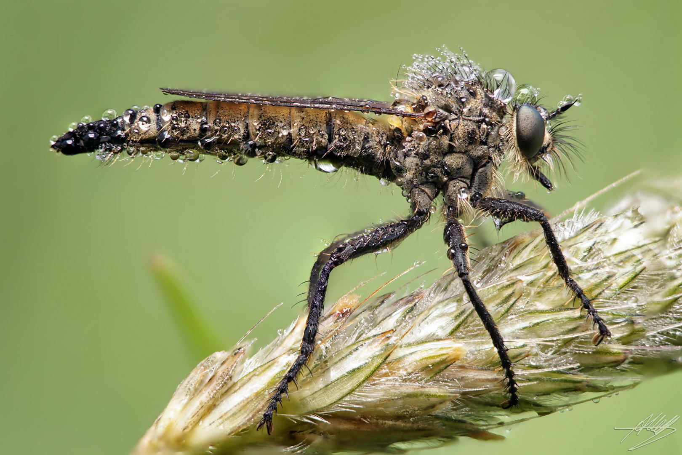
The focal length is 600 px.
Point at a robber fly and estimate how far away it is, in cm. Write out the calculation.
Pixel: (400, 151)
Opposite edges: (56, 139), (551, 184)
Apparent span = √((551 - 56)² + (184 - 139)²) = 497 px
Physical span ≈ 1.6 cm
Distance = focal length × physical span / apparent span = 600 × 1.6 / 497 = 1.9 cm
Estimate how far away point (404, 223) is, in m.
0.02
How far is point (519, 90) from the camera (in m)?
0.02
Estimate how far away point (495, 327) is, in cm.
1.4
